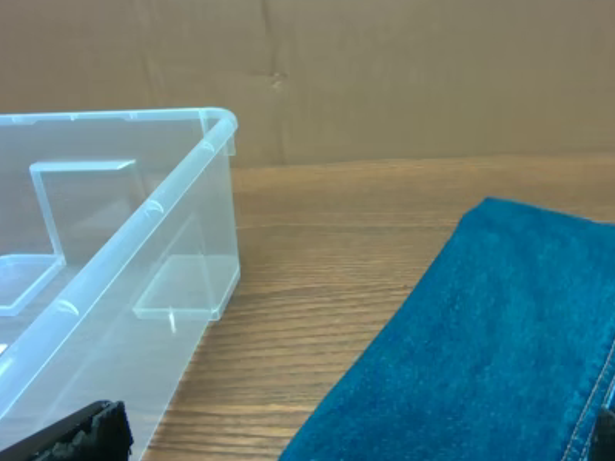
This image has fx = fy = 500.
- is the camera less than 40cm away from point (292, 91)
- Nope.
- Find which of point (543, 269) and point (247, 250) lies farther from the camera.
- The more distant is point (247, 250).
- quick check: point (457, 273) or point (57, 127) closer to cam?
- Point (457, 273).
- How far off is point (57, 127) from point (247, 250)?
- It comes to 18.2cm.
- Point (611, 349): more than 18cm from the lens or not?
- Yep.
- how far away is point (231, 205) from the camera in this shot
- Approximately 40.4cm.
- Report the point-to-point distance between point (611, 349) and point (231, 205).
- Best guess: 28.2cm.
